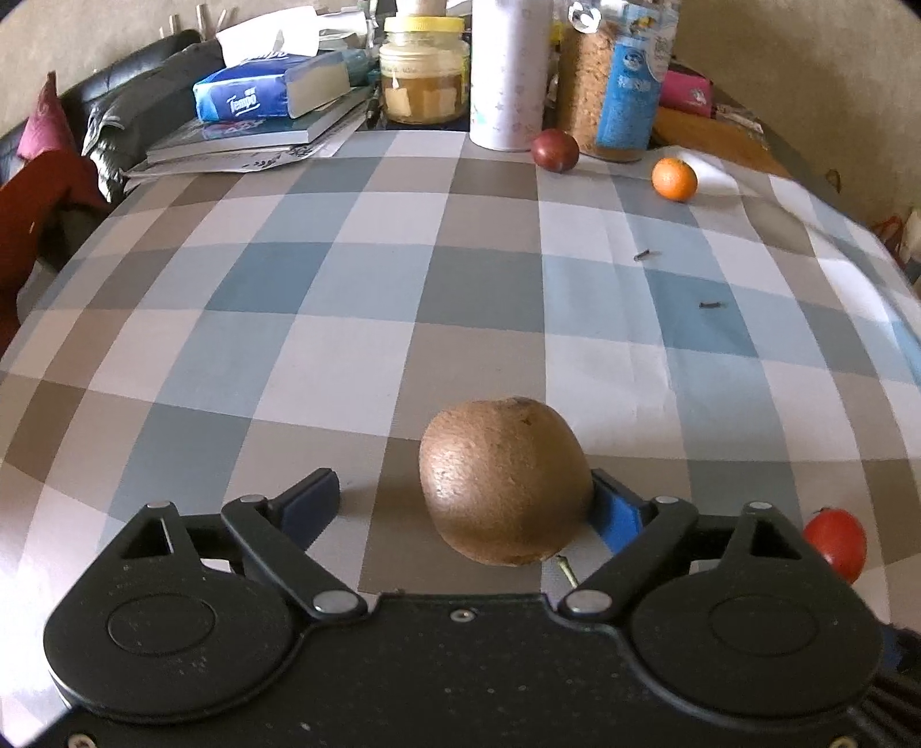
Input: Using a heat-style depth colormap where near is light and far is dark, would the brown kiwi or the cereal jar at x=616, y=92 be the darker patch? Answer the cereal jar at x=616, y=92 or the brown kiwi.
Output: The cereal jar
Input: Rebuilding this photo as paper cutout layers, should the honey jar at x=426, y=75 be placed behind the brown kiwi?
Output: Yes
Input: Which should a helper touch first if told to work through the objects from left to right in this photo, the tissue pack or the white bottle at x=507, y=75?
Output: The tissue pack
Input: Suppose a tracker confused the two and placed the honey jar at x=426, y=75 at the tissue pack's location. In the image, is its error toward the right or left?
Output: Left
Input: If something struck the cereal jar at x=616, y=92 on its left as seen in the photo, would the cereal jar at x=616, y=92 move toward the middle or the edge of the frame?
Output: The edge
